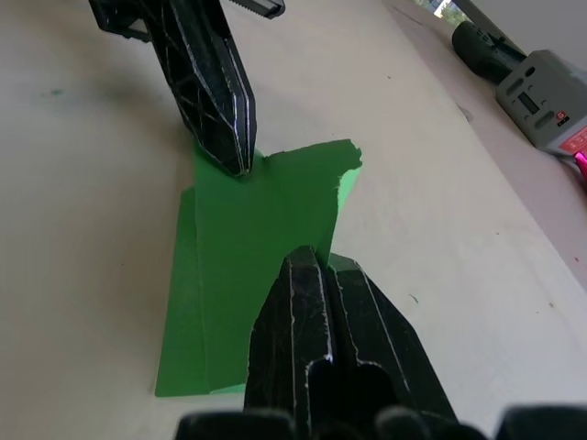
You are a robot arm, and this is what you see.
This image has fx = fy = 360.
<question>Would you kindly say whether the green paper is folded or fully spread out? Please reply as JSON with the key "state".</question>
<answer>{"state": "folded"}</answer>
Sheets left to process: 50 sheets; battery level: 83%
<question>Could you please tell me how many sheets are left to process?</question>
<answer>There are 50 sheets left to process.</answer>
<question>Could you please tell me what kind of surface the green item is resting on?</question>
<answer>A pale, flat tabletop</answer>
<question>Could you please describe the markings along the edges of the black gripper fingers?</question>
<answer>Pale, worn-looking lines</answer>
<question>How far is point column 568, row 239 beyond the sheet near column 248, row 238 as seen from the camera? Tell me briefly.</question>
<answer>14.5 cm behind.</answer>
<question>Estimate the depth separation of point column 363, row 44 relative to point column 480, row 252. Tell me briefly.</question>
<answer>by 11.8 cm</answer>
